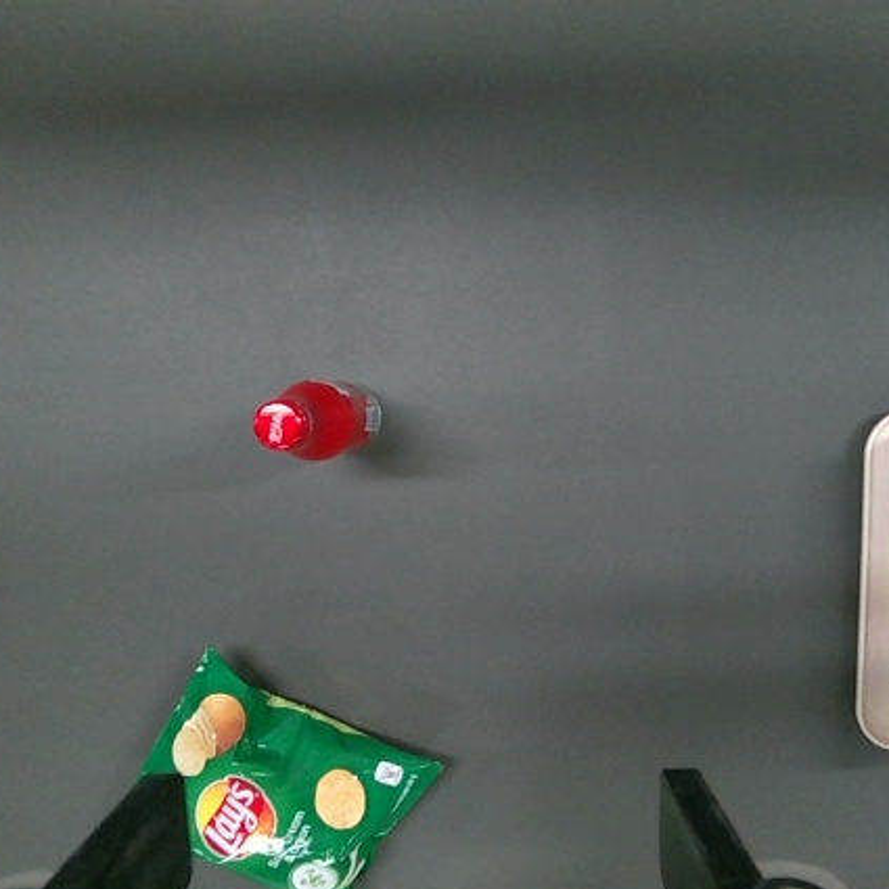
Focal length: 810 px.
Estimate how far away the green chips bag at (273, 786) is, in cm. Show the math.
Actual size ≈ 18.4 cm
Endpoints: (163, 732), (379, 839)
Size in pixels = √((379 - 163)² + (839 - 732)²) = 241 px
Depth = focal length × actual size / size in pixels = 810 × 18.4 / 241 = 61.8 cm
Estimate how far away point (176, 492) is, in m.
0.64
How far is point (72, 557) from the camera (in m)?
0.65
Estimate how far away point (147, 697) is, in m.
0.66
